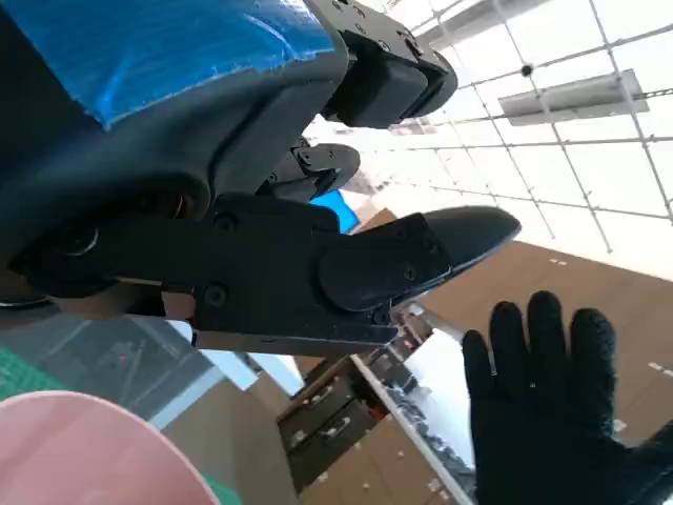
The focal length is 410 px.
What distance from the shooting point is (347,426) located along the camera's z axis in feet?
7.628

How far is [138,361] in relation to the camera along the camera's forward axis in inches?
46.62

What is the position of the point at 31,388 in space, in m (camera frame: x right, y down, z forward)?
(-0.265, 0.116, 0.355)

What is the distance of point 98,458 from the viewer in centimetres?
27.0

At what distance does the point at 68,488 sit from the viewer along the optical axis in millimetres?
260

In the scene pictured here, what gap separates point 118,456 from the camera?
0.912 feet

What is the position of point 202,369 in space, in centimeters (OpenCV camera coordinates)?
(-38.7, 33.4, 120.0)

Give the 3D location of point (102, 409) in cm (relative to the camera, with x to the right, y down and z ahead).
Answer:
(-14.9, 9.9, 26.1)

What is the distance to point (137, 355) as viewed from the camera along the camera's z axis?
3.884 feet

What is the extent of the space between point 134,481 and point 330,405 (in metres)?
2.351

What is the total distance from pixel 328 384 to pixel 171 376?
160.4cm

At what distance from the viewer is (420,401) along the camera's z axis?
258.0 centimetres

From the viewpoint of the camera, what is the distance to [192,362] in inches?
47.22

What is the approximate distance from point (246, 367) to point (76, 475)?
29.95 inches

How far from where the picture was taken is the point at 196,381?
47.20 inches
